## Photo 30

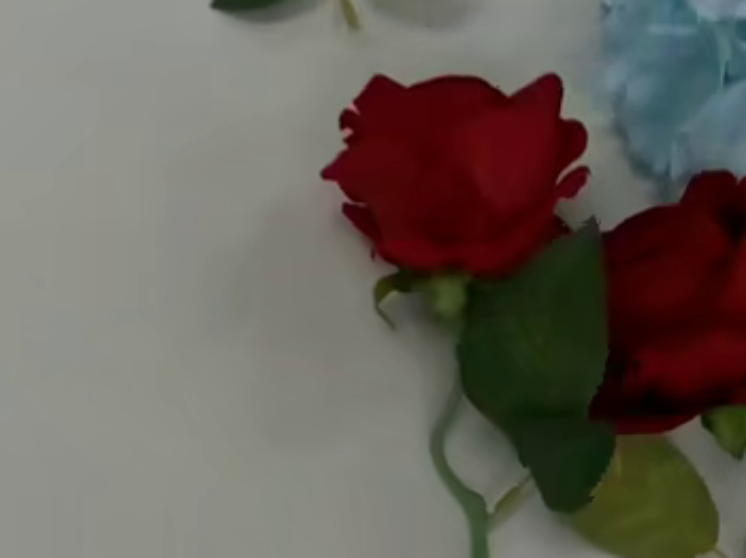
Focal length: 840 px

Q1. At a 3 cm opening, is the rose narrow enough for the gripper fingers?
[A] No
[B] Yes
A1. A

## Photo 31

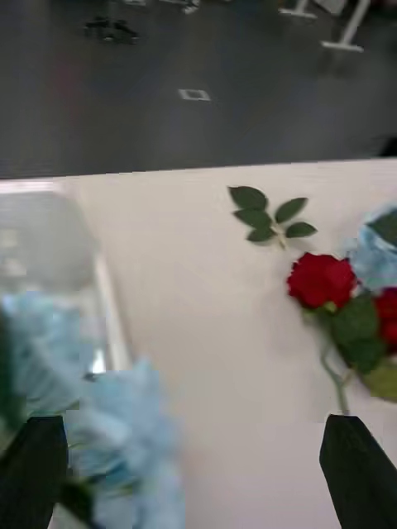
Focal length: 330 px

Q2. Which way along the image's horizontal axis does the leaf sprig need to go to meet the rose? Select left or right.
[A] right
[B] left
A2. A

